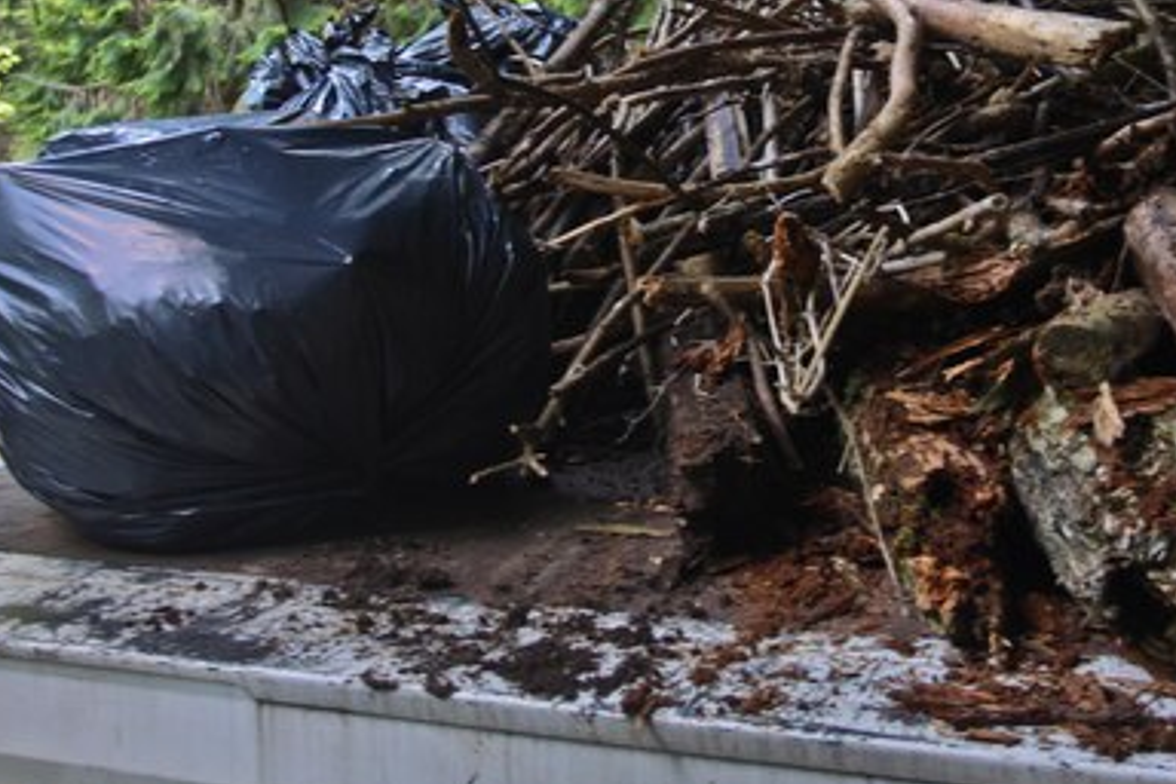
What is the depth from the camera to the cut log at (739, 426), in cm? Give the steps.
Edges: (697, 335), (742, 550)
Physical size parallel to the image plane ≈ 32.2 cm
Size in the image = √((742 − 697)² + (550 − 335)²) = 220 px
Focal length ≈ 1710 px
Depth = focal length × physical size / size in the image = 1710 × 32.2 / 220 = 250.3 cm
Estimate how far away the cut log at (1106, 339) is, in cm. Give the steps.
Edges: (1033, 339), (1161, 339)
Physical size parallel to the image plane ≈ 17.5 cm
Size in the image = 1161 − 1033 = 128 px
Depth = focal length × physical size / size in the image = 1710 × 17.5 / 128 = 233.8 cm
